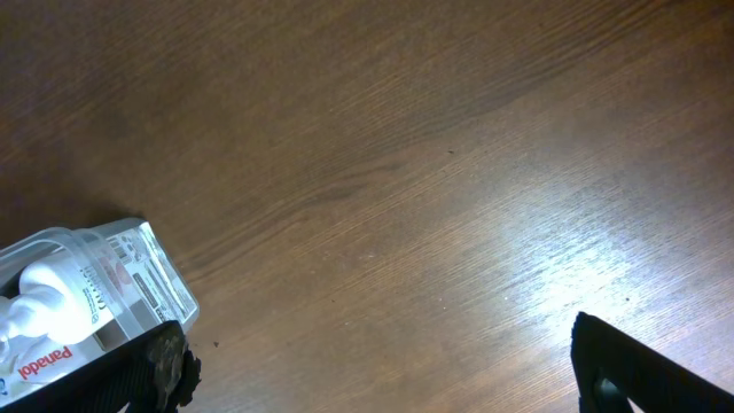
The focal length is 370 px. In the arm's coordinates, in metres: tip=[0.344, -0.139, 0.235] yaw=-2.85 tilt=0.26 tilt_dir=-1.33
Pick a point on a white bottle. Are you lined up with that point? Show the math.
White bottle: pixel (60, 309)
Spot straight below the gripper: (361, 199)
Gap right in the picture ≈ -0.199 m
Gap up in the picture ≈ -0.058 m
Picture right, in the arm's axes = (cos(yaw), sin(yaw)) = (cos(-2.85), sin(-2.85)) = (-0.958, -0.287)
Picture up, in the arm's axes = (-sin(yaw), cos(yaw)) = (0.287, -0.958)
Move = gap right × picture right + gap up × picture up = -0.199 × (-0.958, -0.287) + (-0.058) × (0.287, -0.958) = (0.174, 0.113) m
New position = tip + move = (0.344, -0.139) + (0.174, 0.113) = (0.518, -0.026) m
Distance to move = √(0.174² + 0.113²) = 0.207 m
Lined up (within 0.02 m)? 0.207 ≥ 0.02, so no
